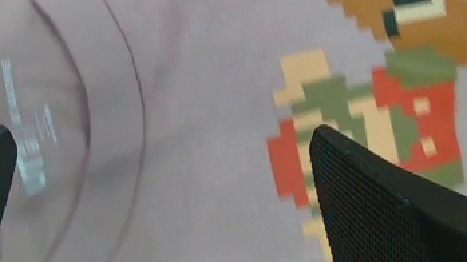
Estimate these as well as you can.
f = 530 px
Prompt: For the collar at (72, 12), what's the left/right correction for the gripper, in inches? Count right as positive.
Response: -1.5

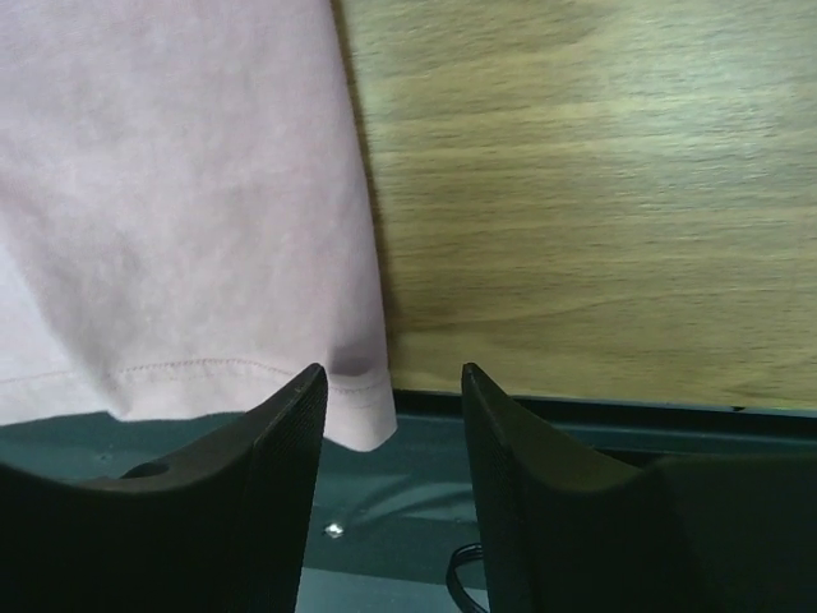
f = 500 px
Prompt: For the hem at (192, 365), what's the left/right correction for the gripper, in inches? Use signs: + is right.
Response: -2.8

